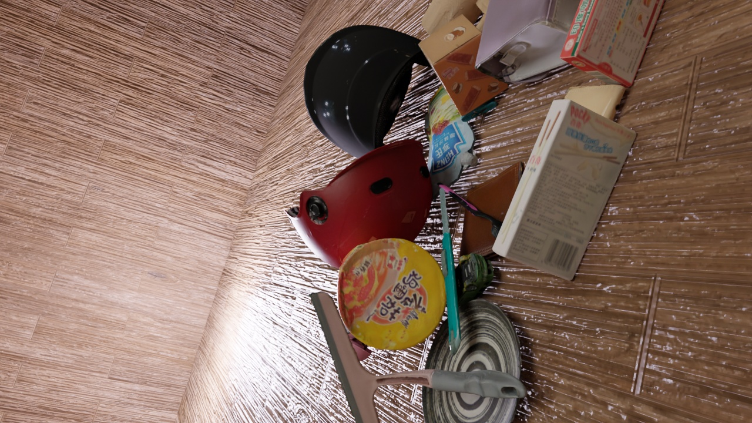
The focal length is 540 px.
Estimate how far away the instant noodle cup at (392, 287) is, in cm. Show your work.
Opposite edges: (391, 238), (391, 350)
Actual size ≈ 14.8 cm
Apparent size = 350 - 238 = 112 px
Depth = focal length × actual size / apparent size = 540 × 14.8 / 112 = 71.4 cm
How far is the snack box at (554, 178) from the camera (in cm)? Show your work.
Opposite edges: (595, 112), (529, 266)
Actual size ≈ 16.0 cm
Apparent size = √((595 - 529)² + (266 - 112)²) = 168 px
Depth = focal length × actual size / apparent size = 540 × 16.0 / 168 = 51.4 cm
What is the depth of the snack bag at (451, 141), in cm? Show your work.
Opposite edges: (441, 85), (455, 182)
Actual size ≈ 15.0 cm
Apparent size = √((455 - 441)² + (182 - 85)²) = 98 px
Depth = focal length × actual size / apparent size = 540 × 15.0 / 98 = 82.7 cm
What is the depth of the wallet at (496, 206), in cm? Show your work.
Opposite edges: (520, 161), (485, 256)
Actual size ≈ 12.3 cm
Apparent size = √((520 - 485)² + (256 - 161)²) = 101 px
Depth = focal length × actual size / apparent size = 540 × 12.3 / 101 = 65.8 cm
